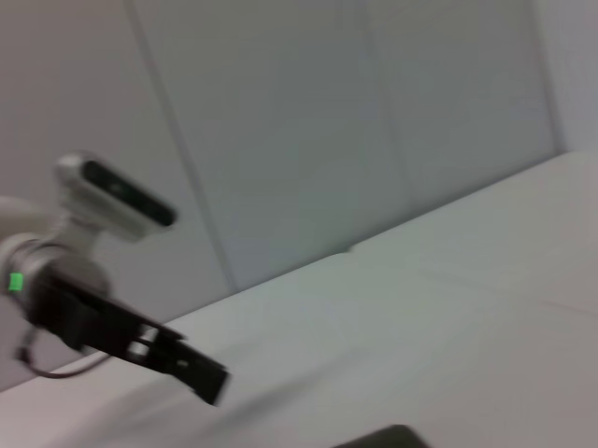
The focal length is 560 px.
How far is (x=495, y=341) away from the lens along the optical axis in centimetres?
56.6

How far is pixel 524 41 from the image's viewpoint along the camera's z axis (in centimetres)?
115.8

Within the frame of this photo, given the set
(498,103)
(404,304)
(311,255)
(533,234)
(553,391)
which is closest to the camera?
(553,391)

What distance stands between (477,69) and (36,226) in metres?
0.877

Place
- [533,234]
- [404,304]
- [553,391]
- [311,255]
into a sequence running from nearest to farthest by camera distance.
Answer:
[553,391] < [404,304] < [533,234] < [311,255]

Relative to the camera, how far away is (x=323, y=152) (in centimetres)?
98.1

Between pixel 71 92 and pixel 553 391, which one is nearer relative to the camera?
pixel 553 391

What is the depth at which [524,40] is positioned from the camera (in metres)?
1.158

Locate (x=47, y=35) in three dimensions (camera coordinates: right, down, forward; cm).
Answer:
(-34.4, -25.6, 76.6)

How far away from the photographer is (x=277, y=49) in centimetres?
92.0

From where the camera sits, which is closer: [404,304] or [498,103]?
[404,304]

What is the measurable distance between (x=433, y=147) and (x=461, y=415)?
0.704 m

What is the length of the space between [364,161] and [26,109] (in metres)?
0.546

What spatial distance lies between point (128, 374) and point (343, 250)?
43.5cm

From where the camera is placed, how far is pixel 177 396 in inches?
25.27

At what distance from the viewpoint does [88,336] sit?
45.4 centimetres

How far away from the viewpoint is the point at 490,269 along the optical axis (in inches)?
29.31

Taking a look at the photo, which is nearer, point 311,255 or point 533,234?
point 533,234

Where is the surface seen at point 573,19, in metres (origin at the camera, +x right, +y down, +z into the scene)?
(0.512, -0.394, 1.089)

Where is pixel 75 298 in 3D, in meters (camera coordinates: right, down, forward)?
(-0.184, 0.059, 0.460)

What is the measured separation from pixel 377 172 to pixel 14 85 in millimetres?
596

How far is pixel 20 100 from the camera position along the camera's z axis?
762 mm

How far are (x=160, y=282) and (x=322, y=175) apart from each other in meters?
0.327
